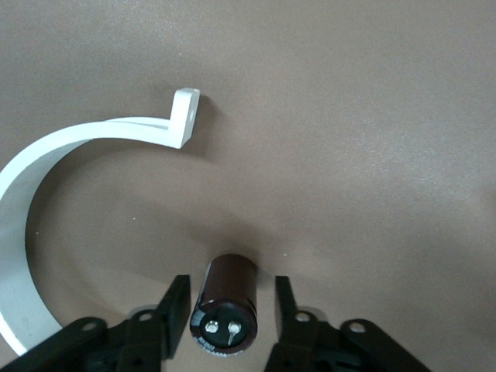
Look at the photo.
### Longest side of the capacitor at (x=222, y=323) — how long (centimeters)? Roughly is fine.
Roughly 5 centimeters.

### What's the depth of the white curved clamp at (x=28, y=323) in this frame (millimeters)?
Roughly 165 millimeters.

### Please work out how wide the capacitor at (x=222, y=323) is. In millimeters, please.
Roughly 26 millimeters.

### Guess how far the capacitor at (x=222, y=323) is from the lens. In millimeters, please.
Roughly 124 millimeters.

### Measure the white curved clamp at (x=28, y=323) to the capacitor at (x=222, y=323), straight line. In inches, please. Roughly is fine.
Roughly 5 inches.

